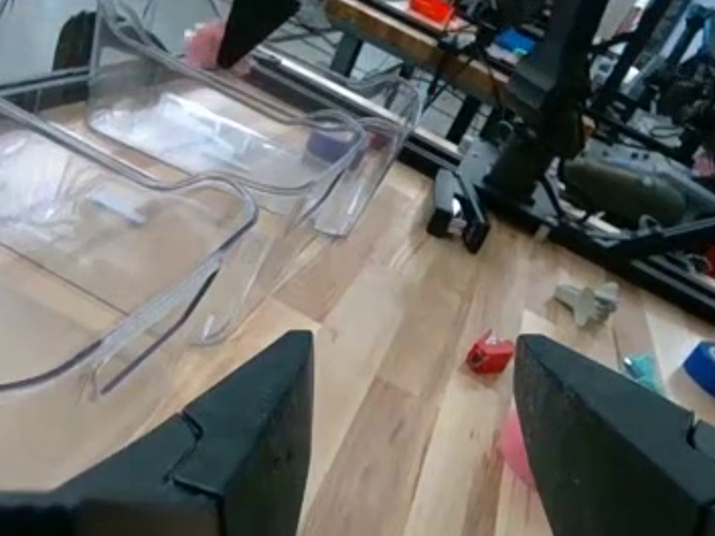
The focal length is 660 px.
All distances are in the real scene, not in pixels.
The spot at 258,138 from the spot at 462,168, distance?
Around 24.8 cm
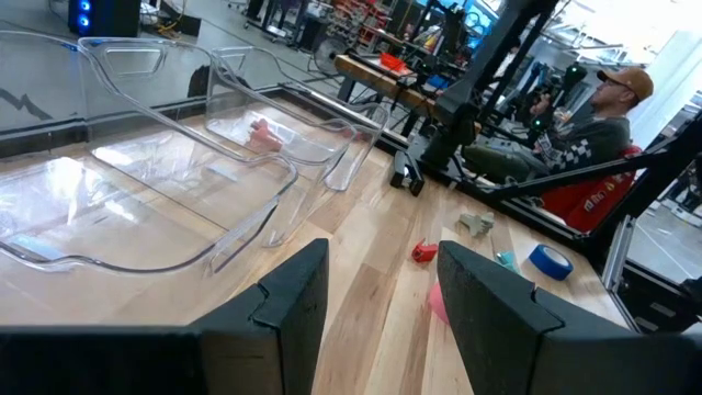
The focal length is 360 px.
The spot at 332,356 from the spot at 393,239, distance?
Around 21.4 cm
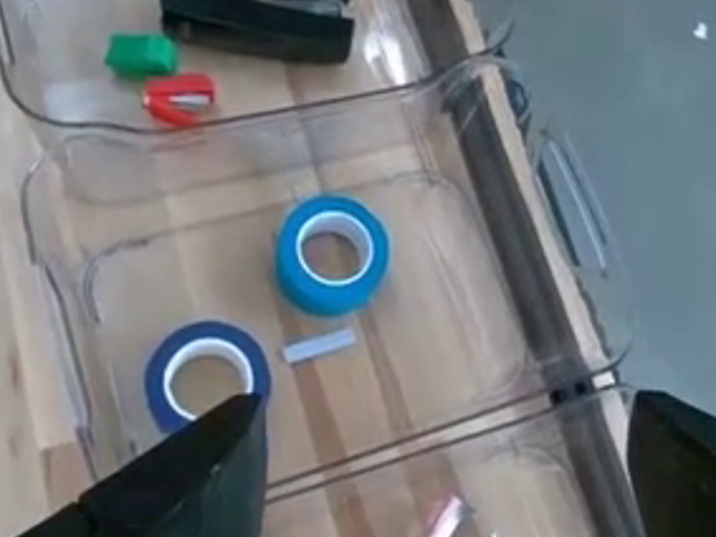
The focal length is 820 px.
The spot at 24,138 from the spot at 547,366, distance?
Around 32.6 cm
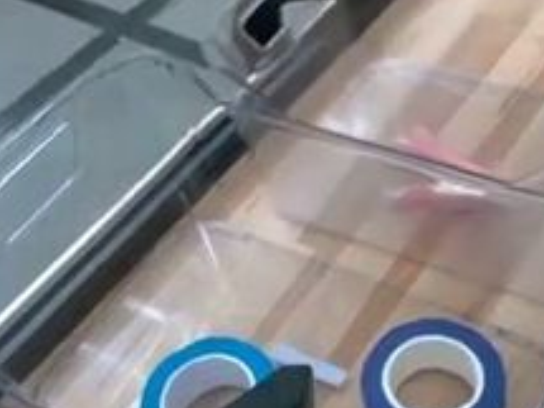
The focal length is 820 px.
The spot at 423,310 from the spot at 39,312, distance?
Around 19.4 cm
